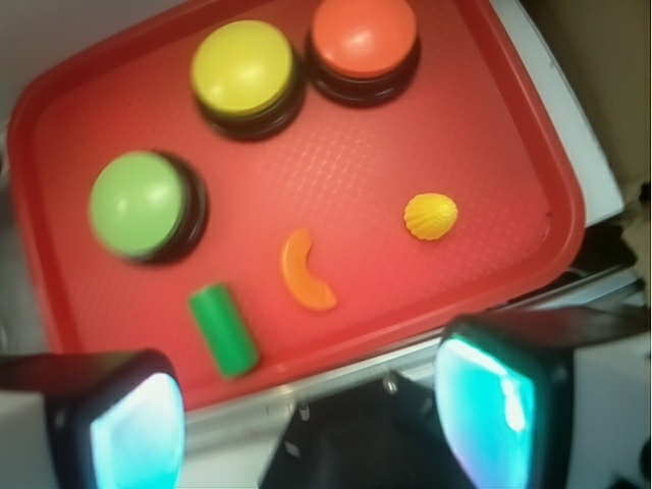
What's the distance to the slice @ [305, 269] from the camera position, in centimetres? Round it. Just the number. 24
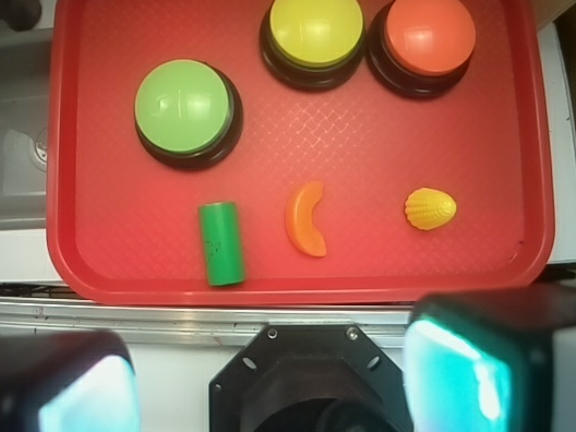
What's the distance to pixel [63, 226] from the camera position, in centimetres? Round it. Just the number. 28
